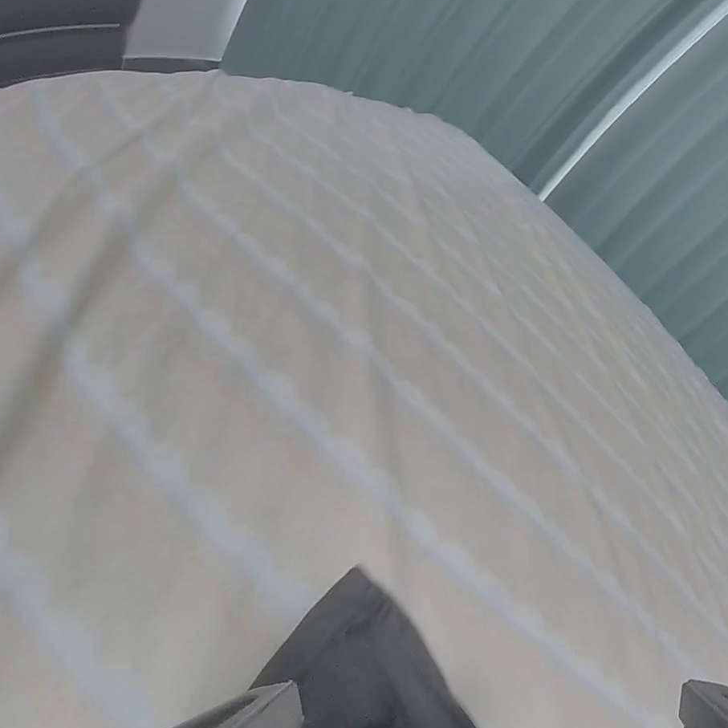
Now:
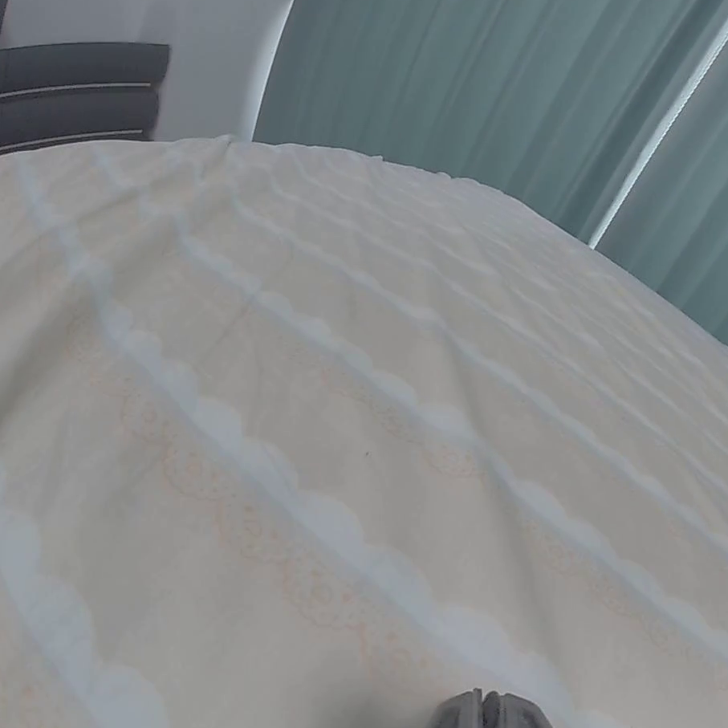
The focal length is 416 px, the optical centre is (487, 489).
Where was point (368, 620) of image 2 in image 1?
[294, 438]
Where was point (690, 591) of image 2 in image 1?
[506, 467]
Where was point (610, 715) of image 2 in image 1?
[424, 513]
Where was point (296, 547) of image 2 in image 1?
[260, 398]
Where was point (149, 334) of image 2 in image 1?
[168, 264]
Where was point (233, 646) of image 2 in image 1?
[225, 441]
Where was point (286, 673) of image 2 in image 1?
[251, 455]
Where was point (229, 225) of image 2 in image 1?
[215, 171]
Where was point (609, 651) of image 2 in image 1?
[432, 482]
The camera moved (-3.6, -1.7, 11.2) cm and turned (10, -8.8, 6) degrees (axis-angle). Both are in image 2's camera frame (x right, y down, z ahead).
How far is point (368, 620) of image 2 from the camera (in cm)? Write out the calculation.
Same point in image 1: (294, 438)
Lens distortion: too large to triangulate
Depth ≈ 11.2 cm
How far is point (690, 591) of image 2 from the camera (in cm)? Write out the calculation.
Same point in image 1: (506, 467)
Lens distortion: too large to triangulate
Depth ≈ 18.6 cm
